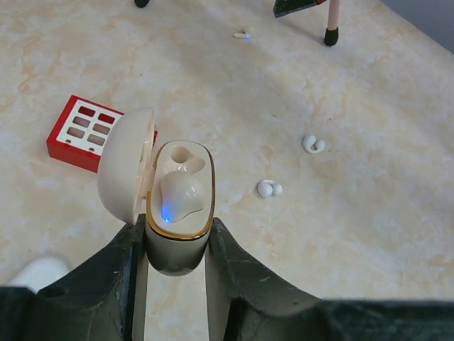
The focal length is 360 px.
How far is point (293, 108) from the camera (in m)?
0.481
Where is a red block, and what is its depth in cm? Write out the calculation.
Position in the image: (88, 118)
Endpoints: (68, 162), (95, 103)
Apparent size = √((95 − 68)² + (162 − 103)²) = 65 px
Physical size ≈ 6.8 cm
Depth = focal length × physical size / apparent size = 360 × 6.8 / 65 = 37.7 cm
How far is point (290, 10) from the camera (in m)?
0.429
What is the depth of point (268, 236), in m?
0.392
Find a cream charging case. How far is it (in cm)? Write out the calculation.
Position in the image: (170, 180)
Endpoints: (114, 126), (206, 240)
Apparent size = √((206 − 114)² + (240 − 126)²) = 146 px
Physical size ≈ 5.0 cm
Depth = focal length × physical size / apparent size = 360 × 5.0 / 146 = 12.3 cm
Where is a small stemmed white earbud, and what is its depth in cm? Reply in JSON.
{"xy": [270, 189], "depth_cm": 40.4}
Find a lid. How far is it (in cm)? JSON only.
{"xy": [124, 164], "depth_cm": 11.5}
